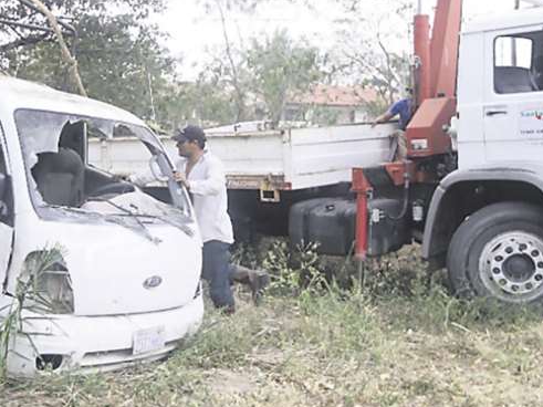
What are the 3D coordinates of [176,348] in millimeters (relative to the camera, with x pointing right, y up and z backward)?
(-582, -888, -5205)

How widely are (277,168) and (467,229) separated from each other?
5.51 feet

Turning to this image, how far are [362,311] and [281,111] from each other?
8.61 m

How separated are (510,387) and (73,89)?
559cm

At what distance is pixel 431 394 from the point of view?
16.5ft

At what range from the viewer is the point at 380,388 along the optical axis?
5014 mm

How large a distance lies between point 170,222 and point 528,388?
2.27m

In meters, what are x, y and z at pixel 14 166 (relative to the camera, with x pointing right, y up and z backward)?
(-1.44, 0.21, -4.66)

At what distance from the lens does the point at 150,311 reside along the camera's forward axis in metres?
4.88

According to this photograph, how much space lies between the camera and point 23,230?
14.5ft

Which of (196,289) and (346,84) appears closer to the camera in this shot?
(196,289)

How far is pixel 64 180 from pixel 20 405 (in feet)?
5.96

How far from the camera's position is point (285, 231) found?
27.6ft

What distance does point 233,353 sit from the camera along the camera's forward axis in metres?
5.45

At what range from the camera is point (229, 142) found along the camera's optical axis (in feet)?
26.2

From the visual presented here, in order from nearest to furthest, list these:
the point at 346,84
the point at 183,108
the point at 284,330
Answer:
the point at 284,330, the point at 183,108, the point at 346,84

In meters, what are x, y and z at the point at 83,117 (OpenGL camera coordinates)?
(-1.21, 0.55, -5.38)

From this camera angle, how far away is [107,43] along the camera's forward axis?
12329 mm

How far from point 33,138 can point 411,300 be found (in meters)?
3.75

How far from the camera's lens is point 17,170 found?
15.2 feet

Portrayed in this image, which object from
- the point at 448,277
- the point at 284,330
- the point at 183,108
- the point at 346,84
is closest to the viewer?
the point at 284,330

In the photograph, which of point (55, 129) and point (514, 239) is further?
point (514, 239)

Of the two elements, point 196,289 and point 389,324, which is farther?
point 389,324
